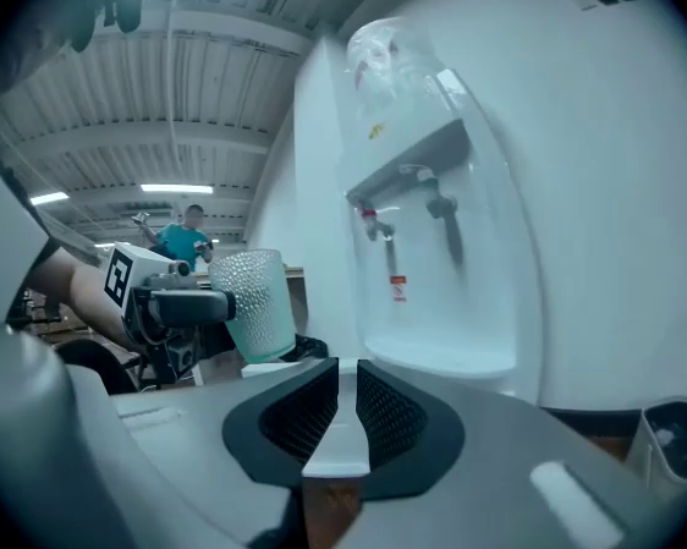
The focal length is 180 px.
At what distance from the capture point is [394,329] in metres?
0.32

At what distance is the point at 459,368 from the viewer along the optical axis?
18.0 centimetres

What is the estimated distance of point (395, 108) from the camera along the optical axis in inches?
9.18

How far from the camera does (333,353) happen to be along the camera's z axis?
2.856 ft

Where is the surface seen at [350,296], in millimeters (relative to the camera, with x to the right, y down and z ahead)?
(26, 85, 709)

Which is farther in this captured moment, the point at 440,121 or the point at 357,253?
the point at 357,253

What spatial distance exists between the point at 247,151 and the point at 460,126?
10.369 ft

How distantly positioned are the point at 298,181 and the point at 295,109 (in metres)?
0.74

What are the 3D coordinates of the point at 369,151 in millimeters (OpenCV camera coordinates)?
(46, -223, 294)

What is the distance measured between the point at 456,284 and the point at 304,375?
228mm

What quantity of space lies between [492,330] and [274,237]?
8.992 feet

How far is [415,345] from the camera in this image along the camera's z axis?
0.916ft

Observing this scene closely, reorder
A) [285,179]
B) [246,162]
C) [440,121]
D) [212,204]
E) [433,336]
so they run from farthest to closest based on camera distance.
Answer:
[212,204], [246,162], [285,179], [433,336], [440,121]

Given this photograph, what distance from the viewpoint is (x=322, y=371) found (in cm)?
9.4

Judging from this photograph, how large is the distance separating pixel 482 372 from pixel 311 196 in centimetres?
101.4

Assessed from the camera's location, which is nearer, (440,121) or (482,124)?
(482,124)

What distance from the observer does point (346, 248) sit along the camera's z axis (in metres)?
0.38

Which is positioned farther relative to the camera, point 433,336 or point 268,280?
point 433,336

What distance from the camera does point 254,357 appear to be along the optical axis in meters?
0.16

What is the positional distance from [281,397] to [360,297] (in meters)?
0.30

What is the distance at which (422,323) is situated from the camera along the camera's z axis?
0.28 m

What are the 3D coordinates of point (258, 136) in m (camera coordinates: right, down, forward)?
(-1.300, -2.072, 2.267)

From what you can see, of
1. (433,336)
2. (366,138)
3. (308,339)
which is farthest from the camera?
(308,339)
